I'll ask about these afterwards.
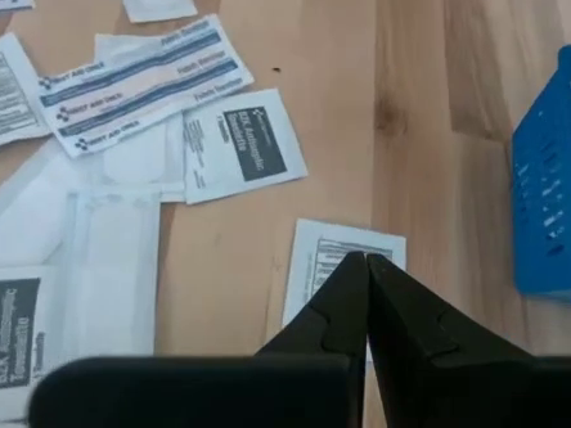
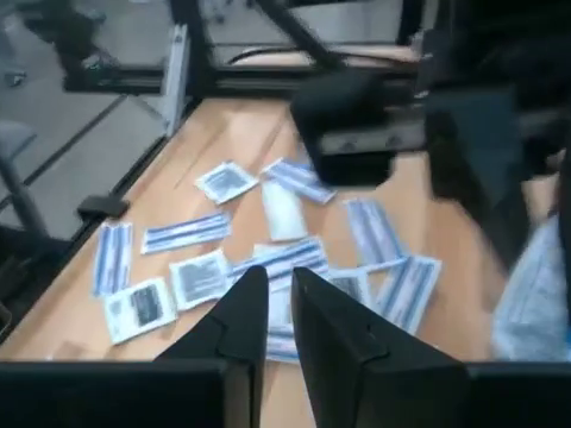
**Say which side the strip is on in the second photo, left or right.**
right

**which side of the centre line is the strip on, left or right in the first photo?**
left

